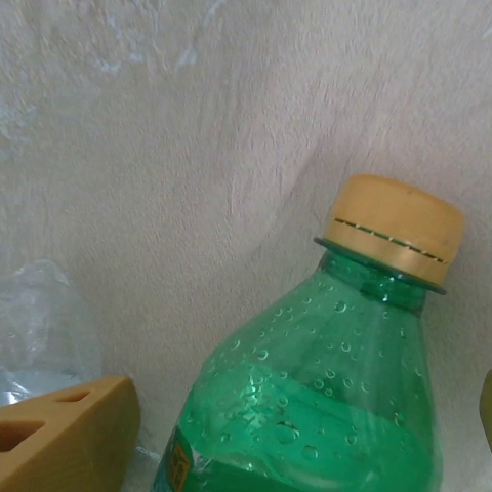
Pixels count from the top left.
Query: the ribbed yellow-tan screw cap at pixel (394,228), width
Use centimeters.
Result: 1.7
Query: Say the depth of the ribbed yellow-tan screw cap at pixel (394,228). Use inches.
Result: 3.2
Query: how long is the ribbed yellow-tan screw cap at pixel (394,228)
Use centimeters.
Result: 2.8
